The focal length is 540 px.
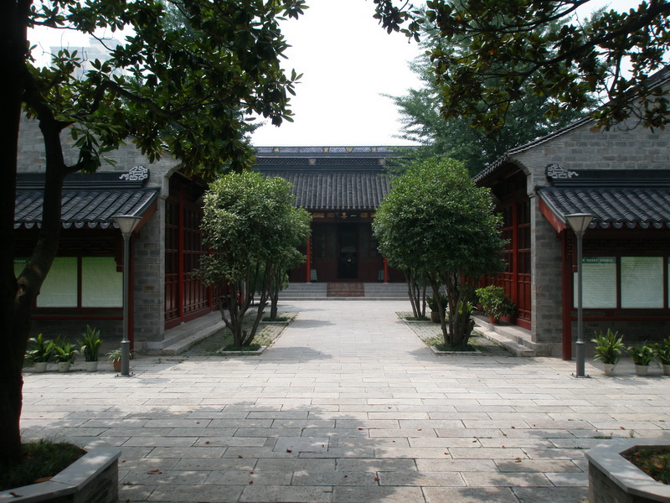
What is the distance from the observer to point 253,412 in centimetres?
628

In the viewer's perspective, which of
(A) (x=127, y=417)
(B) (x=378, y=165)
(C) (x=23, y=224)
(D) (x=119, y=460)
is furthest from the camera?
(B) (x=378, y=165)

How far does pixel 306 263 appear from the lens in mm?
25875

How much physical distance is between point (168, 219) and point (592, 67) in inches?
348

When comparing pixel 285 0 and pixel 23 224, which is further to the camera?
pixel 23 224

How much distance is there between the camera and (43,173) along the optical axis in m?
10.6

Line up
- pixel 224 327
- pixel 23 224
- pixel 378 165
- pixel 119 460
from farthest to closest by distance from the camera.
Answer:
pixel 378 165, pixel 224 327, pixel 23 224, pixel 119 460

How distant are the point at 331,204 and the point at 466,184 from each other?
15053 mm

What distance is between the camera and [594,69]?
5.68 metres

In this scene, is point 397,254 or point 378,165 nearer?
point 397,254

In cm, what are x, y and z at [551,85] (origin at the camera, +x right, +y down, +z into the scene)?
(228, -175, 573)

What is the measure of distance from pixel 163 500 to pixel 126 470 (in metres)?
0.74

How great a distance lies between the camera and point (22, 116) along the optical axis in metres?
10.4

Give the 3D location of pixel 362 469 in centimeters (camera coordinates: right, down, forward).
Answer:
(23, 181, 453)

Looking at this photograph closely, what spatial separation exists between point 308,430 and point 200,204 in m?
9.63

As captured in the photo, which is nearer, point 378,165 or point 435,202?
point 435,202

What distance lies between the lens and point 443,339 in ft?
38.8

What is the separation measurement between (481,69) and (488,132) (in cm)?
82

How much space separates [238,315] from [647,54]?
25.7 ft

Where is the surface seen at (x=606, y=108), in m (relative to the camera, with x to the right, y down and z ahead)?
(2.91, -1.53, 5.84)

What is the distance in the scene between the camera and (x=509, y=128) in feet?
55.7

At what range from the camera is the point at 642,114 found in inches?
403

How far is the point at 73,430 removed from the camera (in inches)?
222
